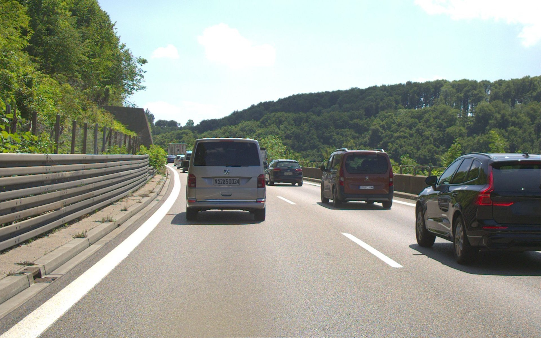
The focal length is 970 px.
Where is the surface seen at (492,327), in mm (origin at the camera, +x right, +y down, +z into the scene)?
(2025, 1458, 8751)

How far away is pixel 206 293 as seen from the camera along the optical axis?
421 inches

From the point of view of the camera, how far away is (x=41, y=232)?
49.3ft

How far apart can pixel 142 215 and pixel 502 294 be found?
47.4 feet

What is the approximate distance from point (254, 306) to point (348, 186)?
746 inches

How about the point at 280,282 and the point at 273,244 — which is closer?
the point at 280,282

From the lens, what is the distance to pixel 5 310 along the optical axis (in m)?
9.53

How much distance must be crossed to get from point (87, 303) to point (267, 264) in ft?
13.8

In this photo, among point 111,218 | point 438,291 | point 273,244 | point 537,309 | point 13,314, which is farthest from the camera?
point 111,218

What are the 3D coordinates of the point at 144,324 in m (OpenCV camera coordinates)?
(-1.13, 1.44, 8.77)

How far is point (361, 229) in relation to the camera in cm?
2074

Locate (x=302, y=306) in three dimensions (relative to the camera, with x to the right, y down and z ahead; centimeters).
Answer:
(35, 144, 990)

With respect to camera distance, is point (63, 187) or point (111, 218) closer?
point (63, 187)

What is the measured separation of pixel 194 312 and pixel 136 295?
4.57 feet

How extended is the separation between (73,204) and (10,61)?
11.4 m

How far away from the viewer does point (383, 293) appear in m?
10.9

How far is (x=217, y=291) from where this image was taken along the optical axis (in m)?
10.9

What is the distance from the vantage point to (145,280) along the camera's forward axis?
1180cm

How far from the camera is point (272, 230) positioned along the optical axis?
20.0 m

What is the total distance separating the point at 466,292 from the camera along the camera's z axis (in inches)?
440

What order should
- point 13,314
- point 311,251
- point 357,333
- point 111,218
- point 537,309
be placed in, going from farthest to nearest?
point 111,218
point 311,251
point 537,309
point 13,314
point 357,333

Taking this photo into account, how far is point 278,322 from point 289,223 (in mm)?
13021

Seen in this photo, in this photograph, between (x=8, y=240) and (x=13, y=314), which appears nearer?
(x=13, y=314)
